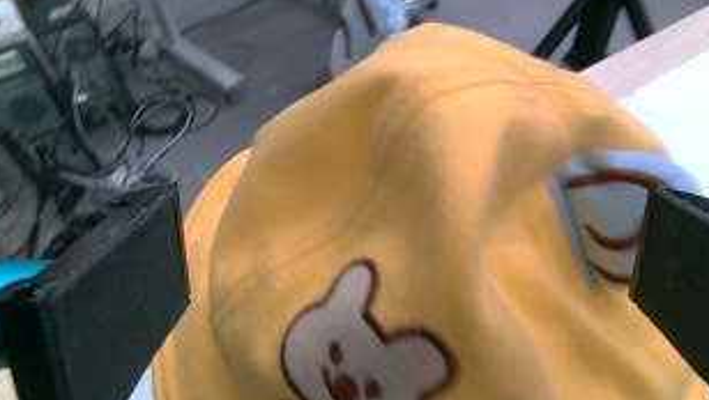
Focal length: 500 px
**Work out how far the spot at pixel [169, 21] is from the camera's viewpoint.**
1.63 m.

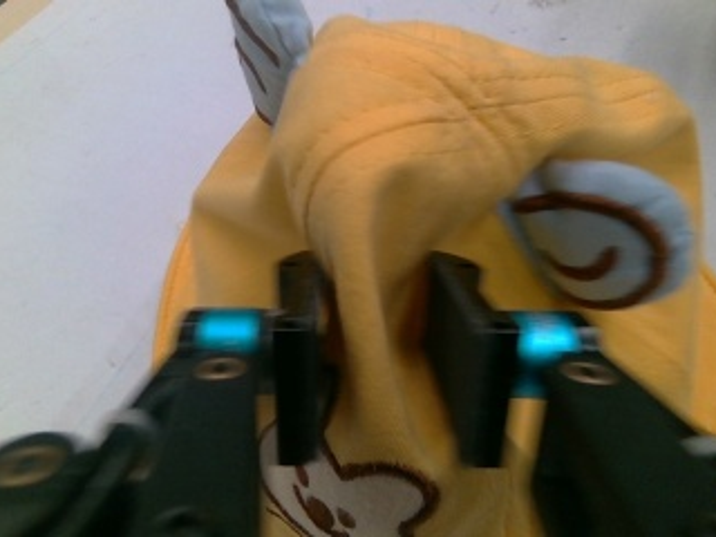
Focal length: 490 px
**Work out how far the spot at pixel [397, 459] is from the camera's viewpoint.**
0.07 m.

